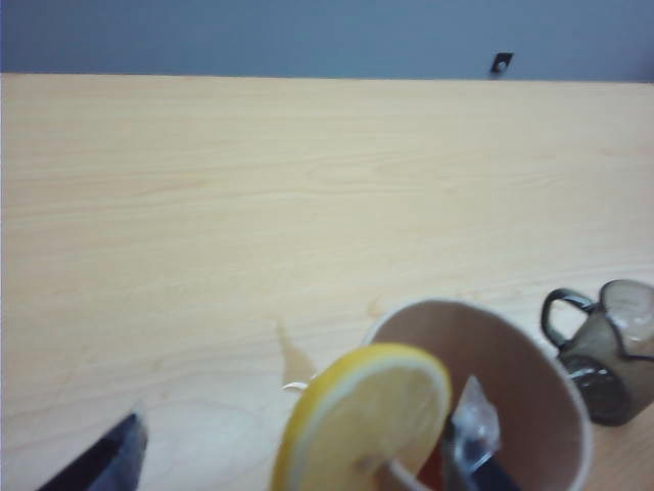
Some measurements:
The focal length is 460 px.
**Is my end effector aligned on the lemon slice at (363, 419) inside 0.46 inches?
Options: No | Yes**
No

**How far ahead, along the approach direction, is the paper cup at (531, 400) from the gripper fingers?
Options: 2 inches | 1 inch**
2 inches

**Give the lateral move that would center the gripper on the paper cup at (531, 400).
Options: right by 3 inches | left by 3 inches**
right by 3 inches

